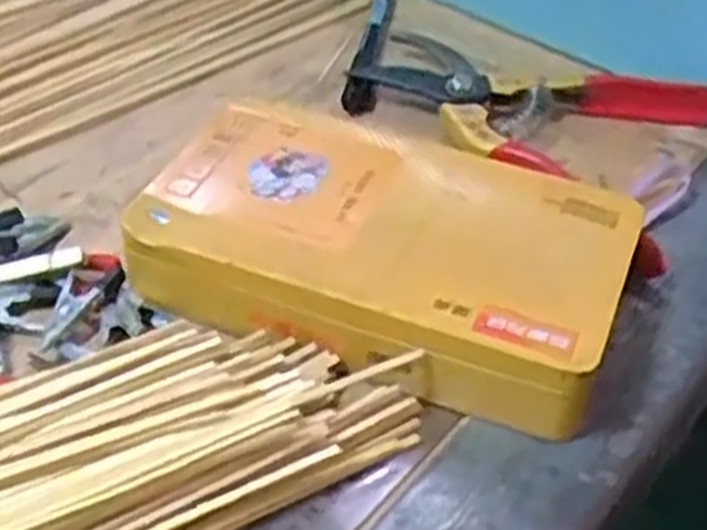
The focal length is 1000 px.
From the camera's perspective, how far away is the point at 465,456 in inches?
13.82

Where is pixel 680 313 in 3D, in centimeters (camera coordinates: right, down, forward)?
(13.4, 2.0, 41.4)

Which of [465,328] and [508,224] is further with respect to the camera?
[508,224]

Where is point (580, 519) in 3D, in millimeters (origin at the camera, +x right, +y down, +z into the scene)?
(76, 85, 338)

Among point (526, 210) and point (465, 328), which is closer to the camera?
point (465, 328)

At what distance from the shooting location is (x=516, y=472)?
34.7 centimetres

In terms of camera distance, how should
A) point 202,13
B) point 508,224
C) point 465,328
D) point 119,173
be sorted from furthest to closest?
point 202,13
point 119,173
point 508,224
point 465,328

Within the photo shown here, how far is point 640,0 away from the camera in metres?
0.580

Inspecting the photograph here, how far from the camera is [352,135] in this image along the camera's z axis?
42.3cm

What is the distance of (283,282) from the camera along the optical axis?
35.7 centimetres

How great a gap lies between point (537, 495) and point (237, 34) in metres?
0.322

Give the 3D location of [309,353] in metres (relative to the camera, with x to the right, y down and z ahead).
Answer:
(-0.016, 0.033, 0.371)

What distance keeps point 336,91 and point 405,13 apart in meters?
0.095

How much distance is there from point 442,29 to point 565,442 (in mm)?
295

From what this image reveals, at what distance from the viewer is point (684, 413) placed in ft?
1.244

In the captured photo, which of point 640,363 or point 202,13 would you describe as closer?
point 640,363

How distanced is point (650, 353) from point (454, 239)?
91mm

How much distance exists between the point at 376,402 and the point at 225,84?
230 mm

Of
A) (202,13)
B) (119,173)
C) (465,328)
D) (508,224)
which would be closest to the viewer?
(465,328)

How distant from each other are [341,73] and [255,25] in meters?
0.076

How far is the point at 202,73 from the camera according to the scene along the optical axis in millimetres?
525

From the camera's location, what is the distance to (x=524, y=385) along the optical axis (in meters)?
0.343

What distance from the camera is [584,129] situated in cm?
50.4
